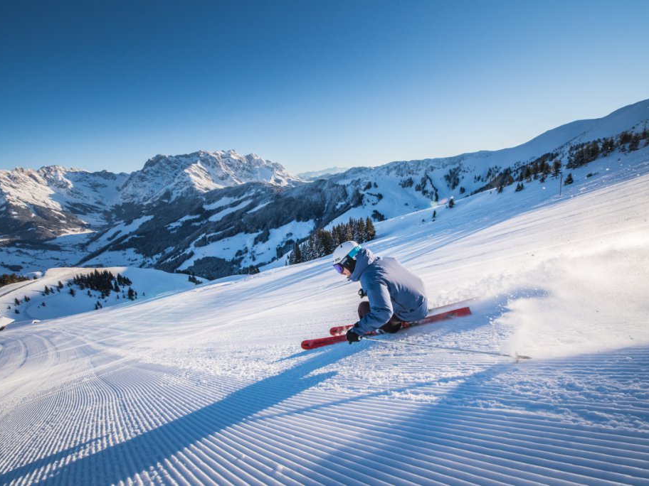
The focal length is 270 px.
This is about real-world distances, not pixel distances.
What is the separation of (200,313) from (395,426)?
17170 mm

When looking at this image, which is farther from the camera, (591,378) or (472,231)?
(472,231)

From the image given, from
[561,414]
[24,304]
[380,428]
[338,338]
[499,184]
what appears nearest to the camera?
[561,414]

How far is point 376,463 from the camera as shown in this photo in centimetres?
225

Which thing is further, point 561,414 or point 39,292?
point 39,292

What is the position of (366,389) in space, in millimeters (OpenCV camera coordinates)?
(563, 1941, 3528)

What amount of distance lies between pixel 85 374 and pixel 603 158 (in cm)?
5887

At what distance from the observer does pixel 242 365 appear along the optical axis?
600 cm

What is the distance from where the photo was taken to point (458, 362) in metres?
3.50

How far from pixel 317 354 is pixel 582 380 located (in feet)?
12.8

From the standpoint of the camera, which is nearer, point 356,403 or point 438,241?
point 356,403

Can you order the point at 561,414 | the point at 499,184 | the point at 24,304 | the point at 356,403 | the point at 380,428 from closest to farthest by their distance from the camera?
the point at 561,414, the point at 380,428, the point at 356,403, the point at 24,304, the point at 499,184

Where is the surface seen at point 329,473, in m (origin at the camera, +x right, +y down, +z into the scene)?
(0.05, 2.00, 2.31)

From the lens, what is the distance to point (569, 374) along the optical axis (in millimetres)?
2614

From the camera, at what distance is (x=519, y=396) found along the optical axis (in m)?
2.54

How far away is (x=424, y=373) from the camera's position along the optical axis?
3.46 m

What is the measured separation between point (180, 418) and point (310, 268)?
19704 mm

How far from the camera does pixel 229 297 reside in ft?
68.2

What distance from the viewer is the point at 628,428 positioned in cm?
183

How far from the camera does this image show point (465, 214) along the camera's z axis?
33423 mm

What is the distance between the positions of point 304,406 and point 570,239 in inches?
395

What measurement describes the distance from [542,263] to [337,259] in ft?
17.3

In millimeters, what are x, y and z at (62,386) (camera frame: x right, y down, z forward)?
(-7869, 4343, 8375)
